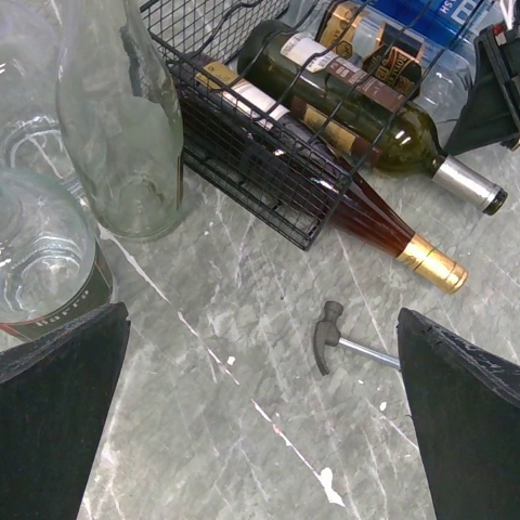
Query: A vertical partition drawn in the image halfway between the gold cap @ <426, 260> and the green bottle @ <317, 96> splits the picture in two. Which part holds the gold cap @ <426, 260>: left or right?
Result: Right
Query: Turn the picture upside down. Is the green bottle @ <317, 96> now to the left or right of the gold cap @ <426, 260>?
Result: Right
